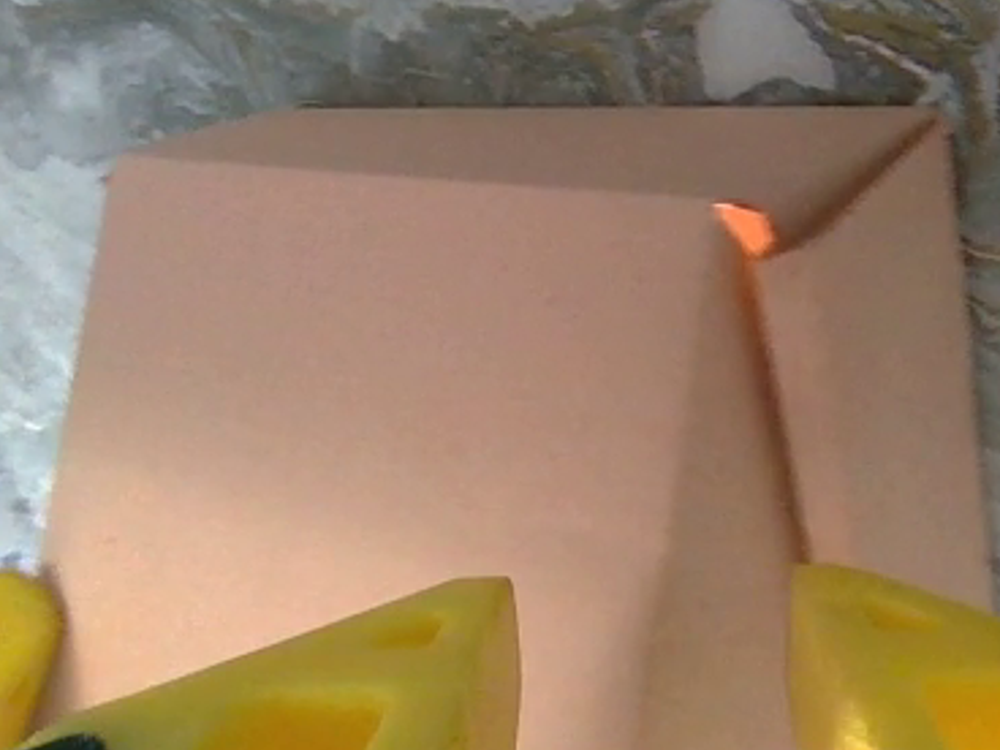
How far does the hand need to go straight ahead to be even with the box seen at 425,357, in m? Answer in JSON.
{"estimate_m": 0.048}
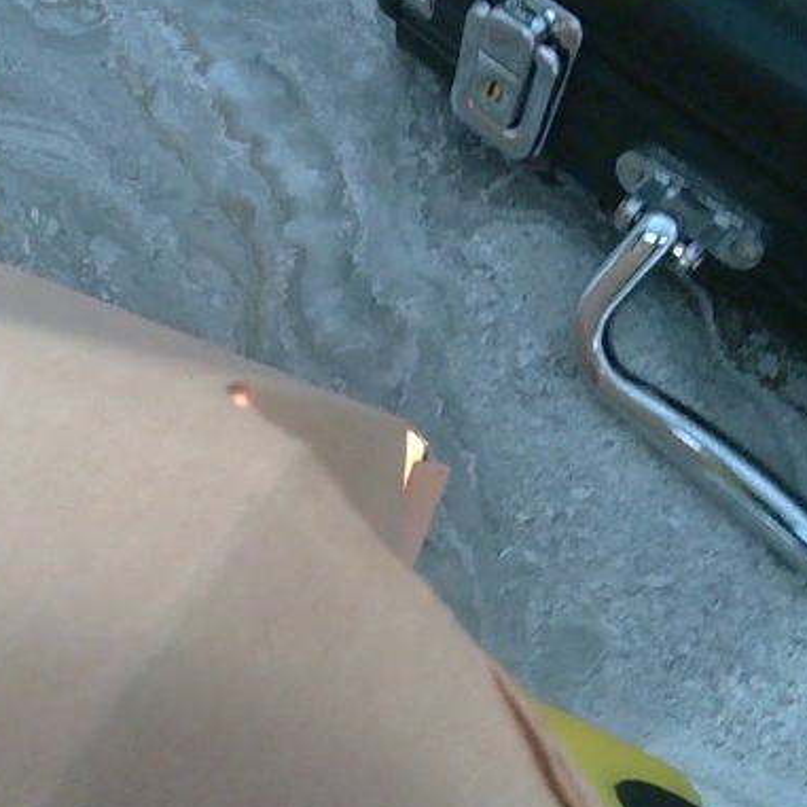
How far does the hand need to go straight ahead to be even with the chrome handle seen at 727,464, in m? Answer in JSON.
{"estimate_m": 0.074}
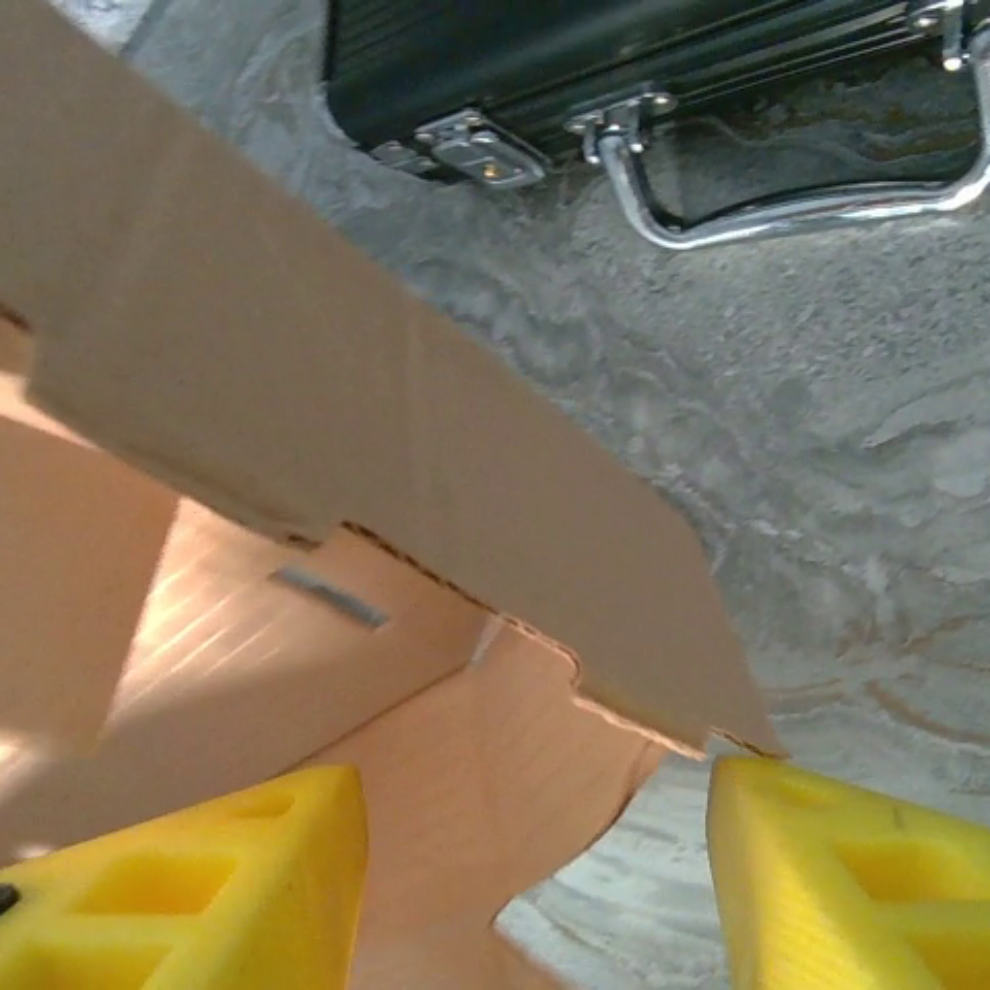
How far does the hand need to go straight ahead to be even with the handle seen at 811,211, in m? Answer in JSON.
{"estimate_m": 0.150}
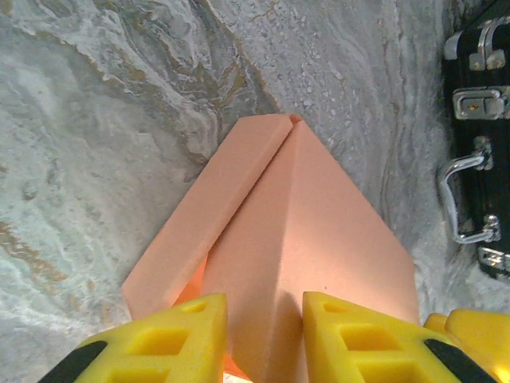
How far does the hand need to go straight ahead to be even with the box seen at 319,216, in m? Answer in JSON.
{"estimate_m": 0.042}
